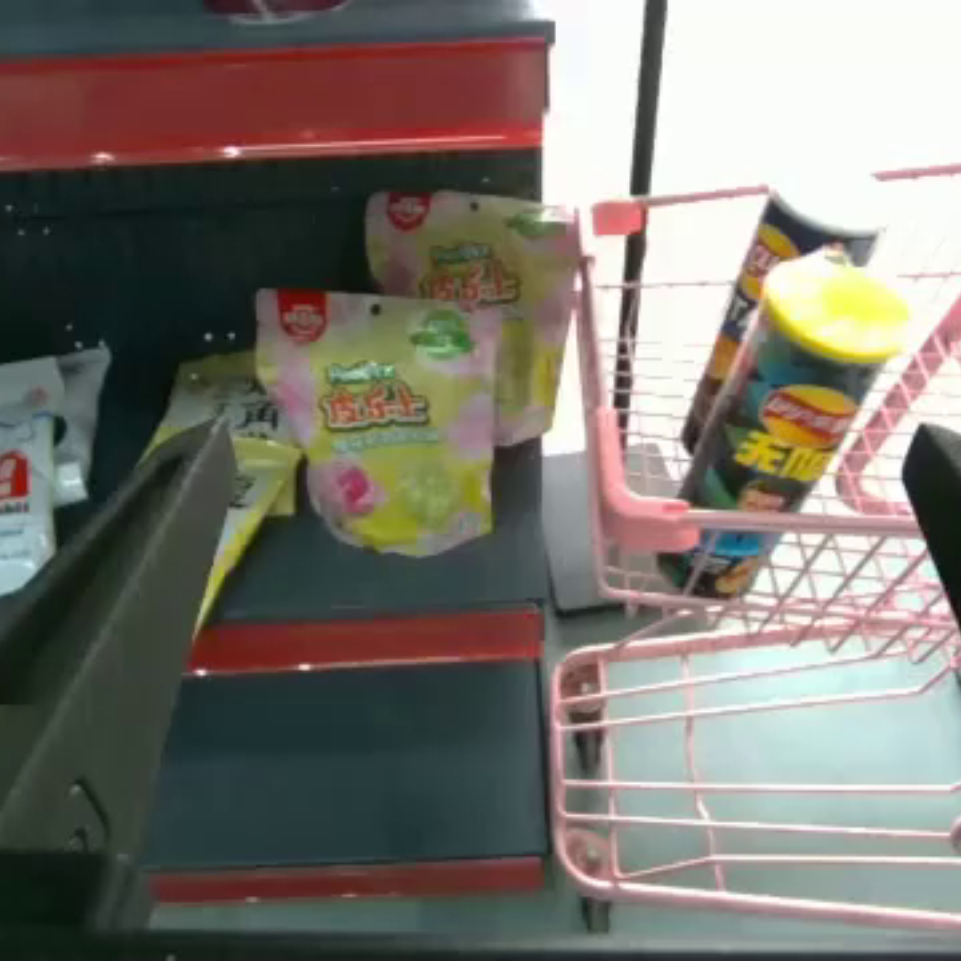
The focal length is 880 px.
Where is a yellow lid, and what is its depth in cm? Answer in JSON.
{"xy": [831, 308], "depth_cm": 40.3}
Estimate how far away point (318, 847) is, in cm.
94.3
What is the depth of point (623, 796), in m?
1.036
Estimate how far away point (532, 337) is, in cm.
71.7
